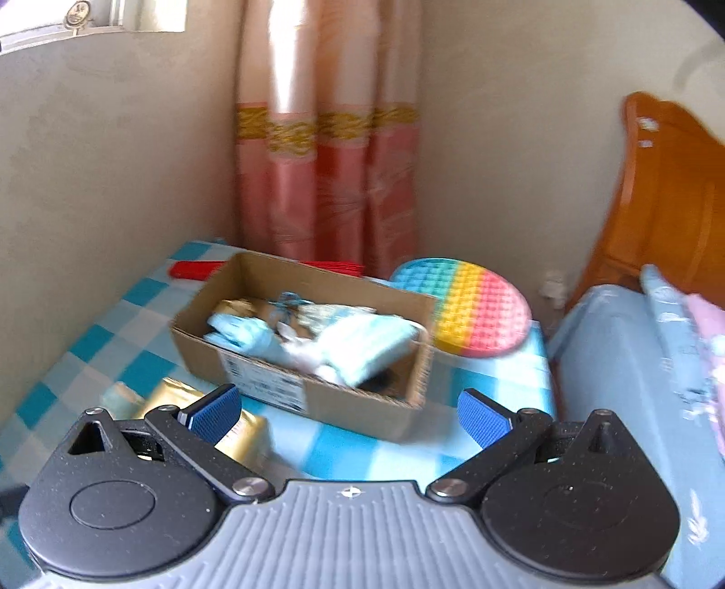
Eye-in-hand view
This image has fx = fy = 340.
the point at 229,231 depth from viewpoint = 643 millimetres
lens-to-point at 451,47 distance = 724 millimetres
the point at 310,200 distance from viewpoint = 529 millimetres
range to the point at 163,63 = 317 millimetres
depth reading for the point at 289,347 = 315 millimetres
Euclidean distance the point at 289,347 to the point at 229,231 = 428 millimetres
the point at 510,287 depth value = 475 millimetres
